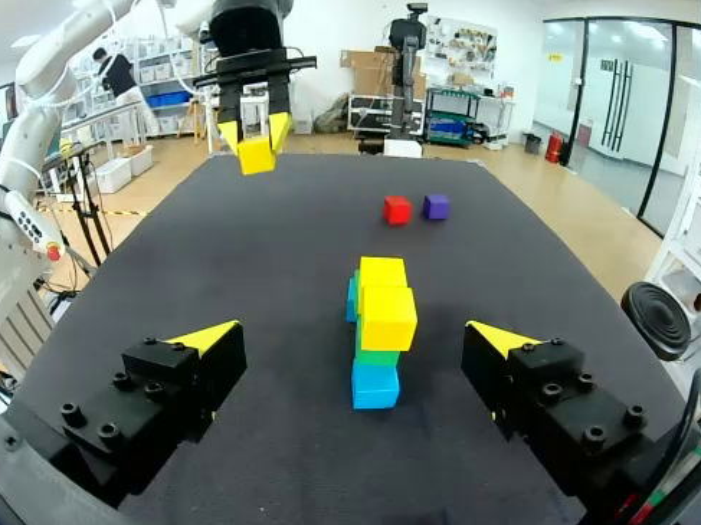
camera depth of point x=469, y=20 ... 10 feet
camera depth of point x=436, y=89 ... 12 feet
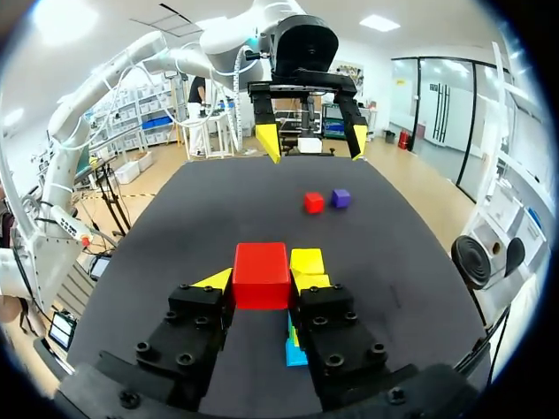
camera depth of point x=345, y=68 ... 11 feet
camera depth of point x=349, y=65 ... 11 feet
